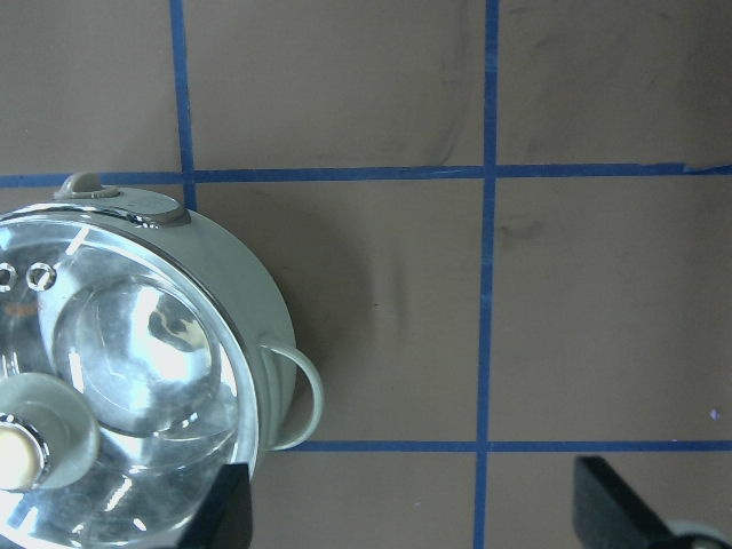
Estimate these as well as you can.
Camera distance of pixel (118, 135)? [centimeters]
42.4
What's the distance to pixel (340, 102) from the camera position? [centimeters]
41.3
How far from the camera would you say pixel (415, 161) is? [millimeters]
420
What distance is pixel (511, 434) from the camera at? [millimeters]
461
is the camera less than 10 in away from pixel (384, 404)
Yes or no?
No
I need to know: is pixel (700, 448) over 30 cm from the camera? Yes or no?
Yes
